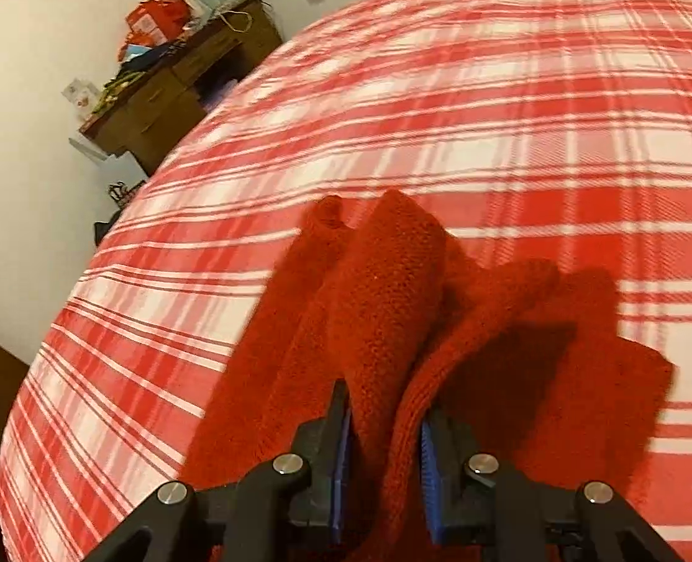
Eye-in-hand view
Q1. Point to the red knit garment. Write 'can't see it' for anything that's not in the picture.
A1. (389, 298)

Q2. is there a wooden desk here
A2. yes

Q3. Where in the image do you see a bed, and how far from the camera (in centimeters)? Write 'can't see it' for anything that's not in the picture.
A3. (655, 125), 20.5cm

